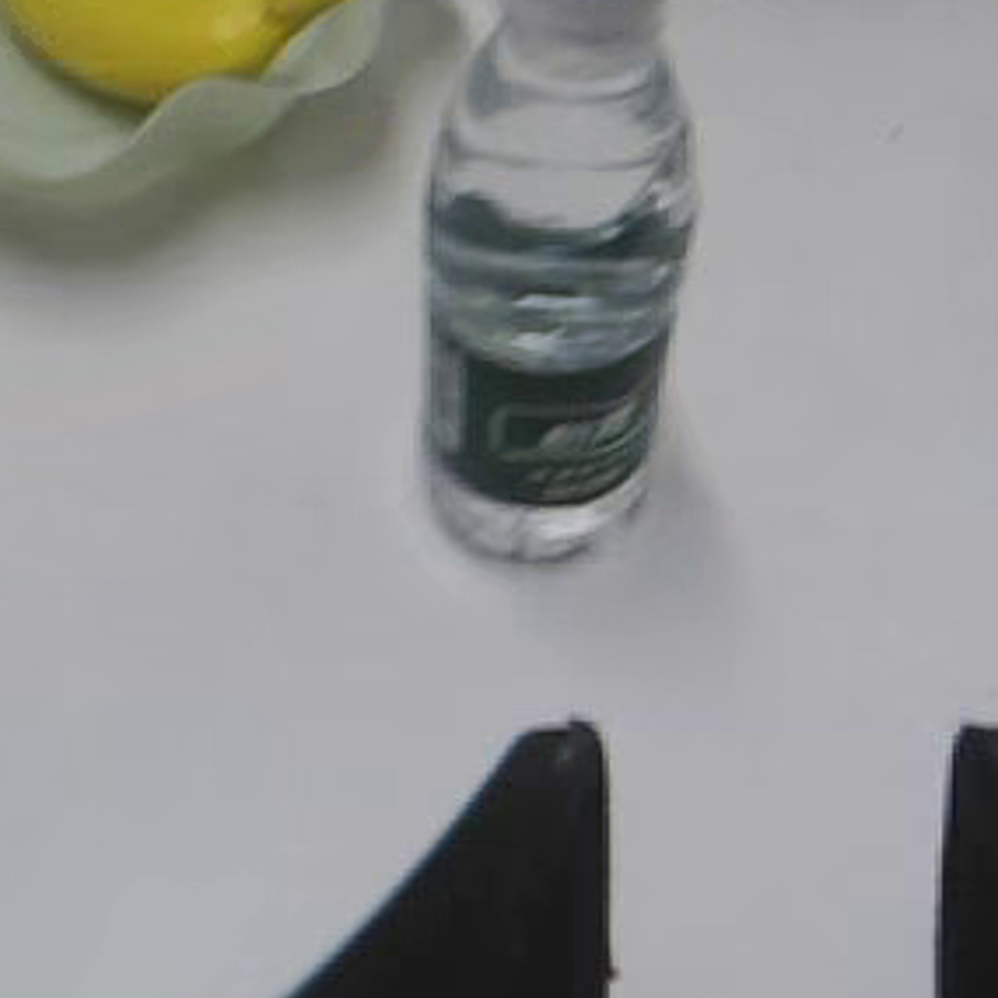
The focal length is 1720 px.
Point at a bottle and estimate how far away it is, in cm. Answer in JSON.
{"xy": [562, 215], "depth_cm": 34.1}
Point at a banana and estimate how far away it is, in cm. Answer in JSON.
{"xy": [131, 33], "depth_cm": 48.1}
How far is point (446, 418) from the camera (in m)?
0.40
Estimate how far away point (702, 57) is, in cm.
55.7
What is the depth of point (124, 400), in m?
0.44
